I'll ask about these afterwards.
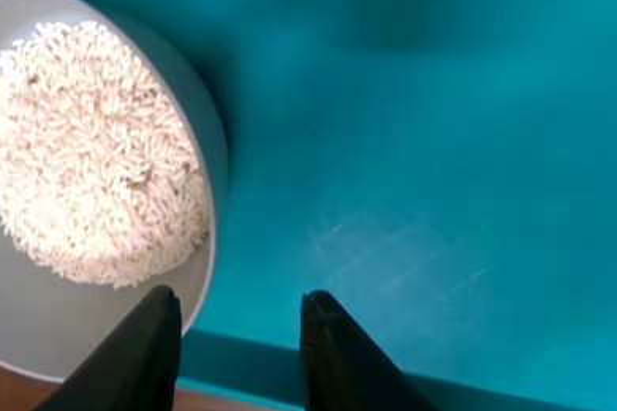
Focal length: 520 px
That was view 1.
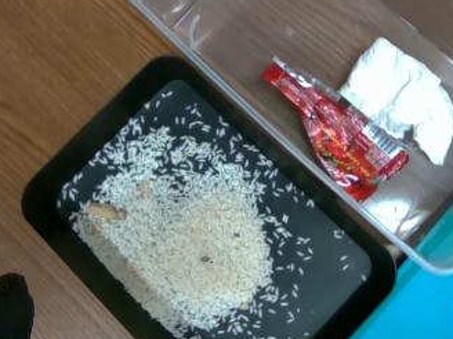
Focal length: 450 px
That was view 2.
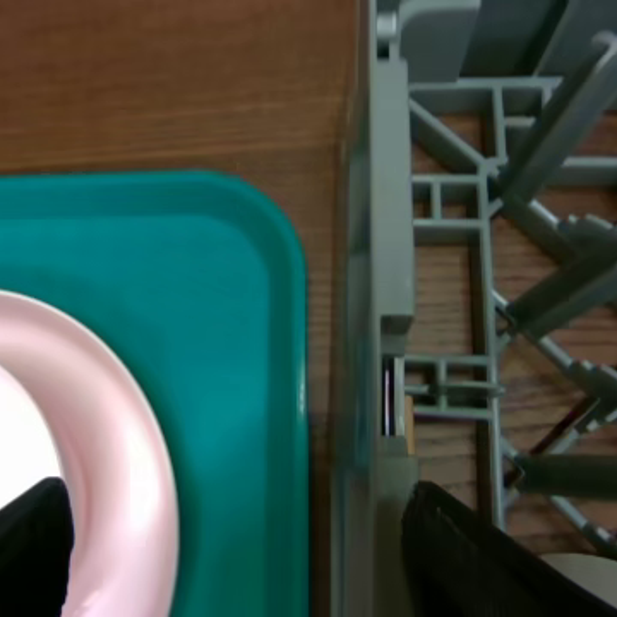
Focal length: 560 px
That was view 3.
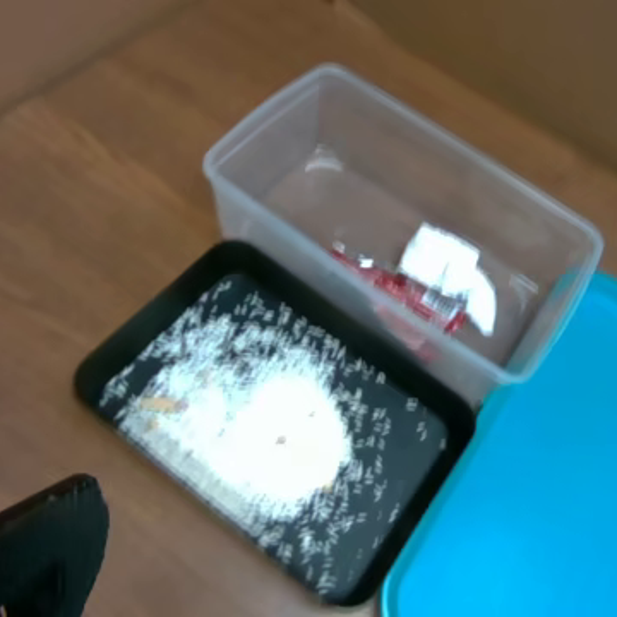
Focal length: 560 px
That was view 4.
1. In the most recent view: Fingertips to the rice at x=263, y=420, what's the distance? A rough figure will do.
Roughly 15 in.
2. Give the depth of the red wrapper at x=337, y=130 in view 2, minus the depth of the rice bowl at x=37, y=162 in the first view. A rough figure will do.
8 in.
